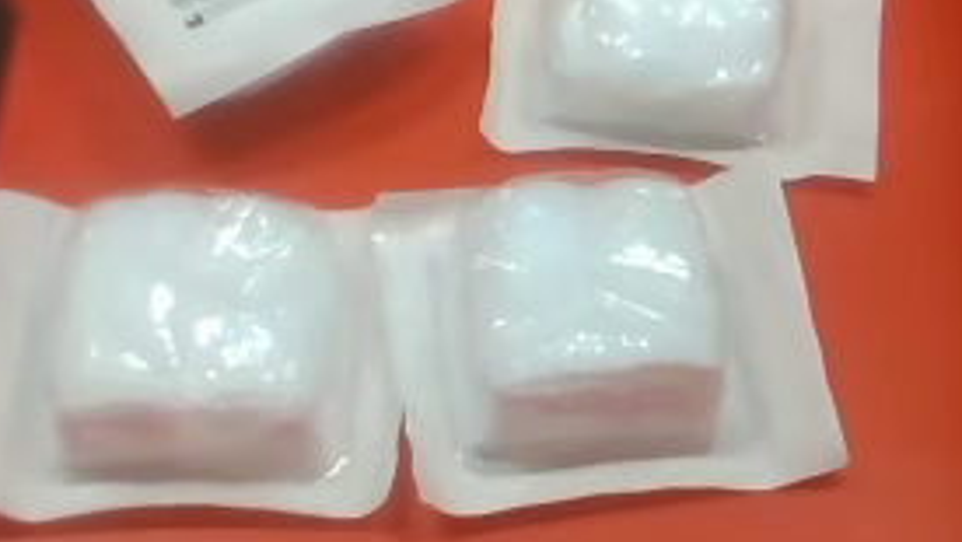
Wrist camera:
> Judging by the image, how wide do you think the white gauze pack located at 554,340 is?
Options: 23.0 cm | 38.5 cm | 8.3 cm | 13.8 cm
8.3 cm
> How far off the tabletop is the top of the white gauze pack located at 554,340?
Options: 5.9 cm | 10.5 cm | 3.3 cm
3.3 cm
